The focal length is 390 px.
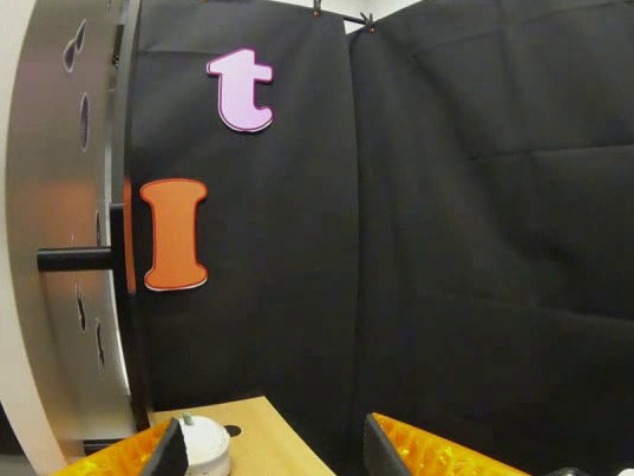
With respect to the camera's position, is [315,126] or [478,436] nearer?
[478,436]

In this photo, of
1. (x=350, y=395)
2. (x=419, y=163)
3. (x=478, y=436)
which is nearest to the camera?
(x=478, y=436)

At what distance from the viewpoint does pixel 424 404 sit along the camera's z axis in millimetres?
1009

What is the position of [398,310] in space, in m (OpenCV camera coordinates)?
(0.258, 0.251, 1.139)

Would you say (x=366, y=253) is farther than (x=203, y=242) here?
Yes

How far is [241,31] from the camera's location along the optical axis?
1.04m

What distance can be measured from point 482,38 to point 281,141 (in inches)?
27.36

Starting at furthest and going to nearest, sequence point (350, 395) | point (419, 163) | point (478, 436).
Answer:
point (350, 395), point (419, 163), point (478, 436)

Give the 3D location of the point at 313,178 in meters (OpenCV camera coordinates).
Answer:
(-0.008, -0.209, 1.165)

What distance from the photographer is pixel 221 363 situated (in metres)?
1.05

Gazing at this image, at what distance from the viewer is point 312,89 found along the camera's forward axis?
1.16 metres

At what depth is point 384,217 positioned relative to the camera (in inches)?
47.29

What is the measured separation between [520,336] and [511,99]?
630 mm

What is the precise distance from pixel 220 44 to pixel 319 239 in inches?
30.43

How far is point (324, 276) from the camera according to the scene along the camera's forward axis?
1.19 meters

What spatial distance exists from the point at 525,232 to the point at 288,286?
0.70m

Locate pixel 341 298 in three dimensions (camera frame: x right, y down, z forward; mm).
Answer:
(84, 224, 1226)

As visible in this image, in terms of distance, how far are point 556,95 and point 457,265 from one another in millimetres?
554

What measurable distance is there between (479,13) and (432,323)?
3.292ft

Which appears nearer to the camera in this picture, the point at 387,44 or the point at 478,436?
the point at 478,436

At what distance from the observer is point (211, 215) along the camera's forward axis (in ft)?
3.35

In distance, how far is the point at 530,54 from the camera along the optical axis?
2.300ft

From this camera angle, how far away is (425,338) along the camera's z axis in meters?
1.03
